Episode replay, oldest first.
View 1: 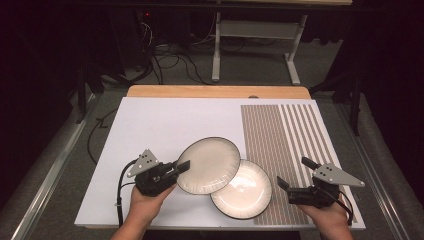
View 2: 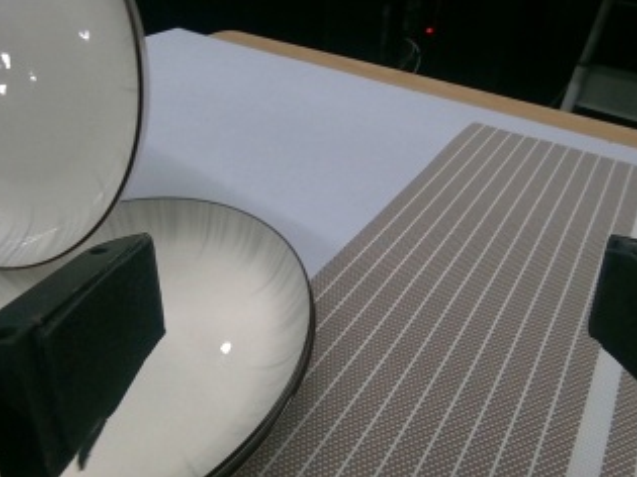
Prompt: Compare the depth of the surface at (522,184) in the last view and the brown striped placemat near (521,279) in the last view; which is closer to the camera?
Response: The brown striped placemat near (521,279) in the last view, it seems.

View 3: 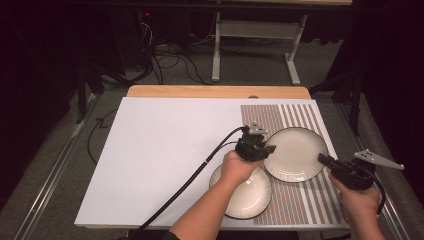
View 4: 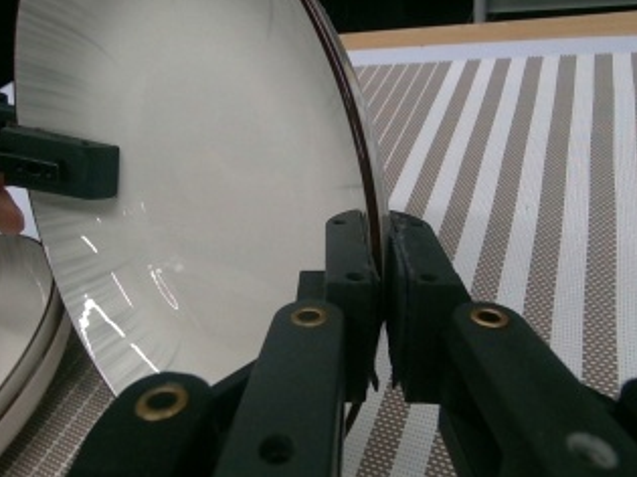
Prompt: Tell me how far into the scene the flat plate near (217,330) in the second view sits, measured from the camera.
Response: It's 22.6 cm away.

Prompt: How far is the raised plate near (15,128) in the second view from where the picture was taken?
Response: Maybe 22.7 cm.

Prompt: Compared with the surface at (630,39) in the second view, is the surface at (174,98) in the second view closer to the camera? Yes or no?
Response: Yes

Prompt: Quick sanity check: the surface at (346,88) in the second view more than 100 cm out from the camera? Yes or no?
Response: No

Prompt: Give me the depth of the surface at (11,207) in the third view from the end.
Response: The surface at (11,207) in the third view from the end sits about 23.2 cm away.

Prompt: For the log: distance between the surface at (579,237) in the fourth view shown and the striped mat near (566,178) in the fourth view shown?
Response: My estimate is 4.3 cm.

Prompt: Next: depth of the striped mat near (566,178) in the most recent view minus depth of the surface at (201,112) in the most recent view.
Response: 6.3 cm behind.

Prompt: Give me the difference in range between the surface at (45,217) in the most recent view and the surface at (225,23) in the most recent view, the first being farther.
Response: Estimated 6.1 cm.

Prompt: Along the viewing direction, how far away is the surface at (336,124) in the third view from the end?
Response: Maybe 41.5 cm.

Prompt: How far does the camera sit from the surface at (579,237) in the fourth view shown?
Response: Approximately 19.7 cm.

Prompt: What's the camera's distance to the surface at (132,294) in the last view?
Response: Around 19.2 cm.

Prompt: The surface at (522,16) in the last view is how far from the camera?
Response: It's 145.2 cm away.

